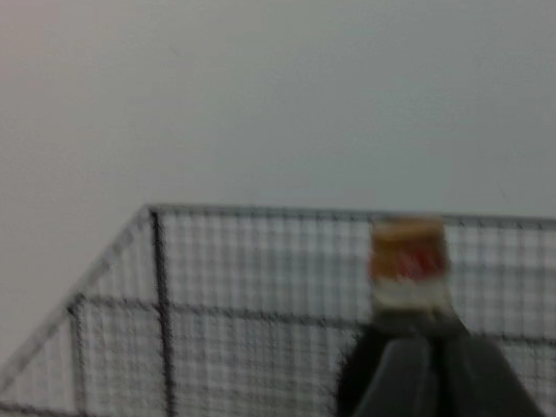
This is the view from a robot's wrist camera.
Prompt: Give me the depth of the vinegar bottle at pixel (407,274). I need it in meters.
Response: Roughly 0.410 meters.

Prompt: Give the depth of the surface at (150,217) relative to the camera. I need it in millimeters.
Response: Roughly 812 millimeters.

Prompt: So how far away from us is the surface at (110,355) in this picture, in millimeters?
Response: Roughly 881 millimeters.

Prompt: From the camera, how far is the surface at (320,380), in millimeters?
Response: Roughly 766 millimeters.

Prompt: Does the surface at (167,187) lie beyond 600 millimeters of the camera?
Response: Yes.

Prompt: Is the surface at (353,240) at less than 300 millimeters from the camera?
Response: No.

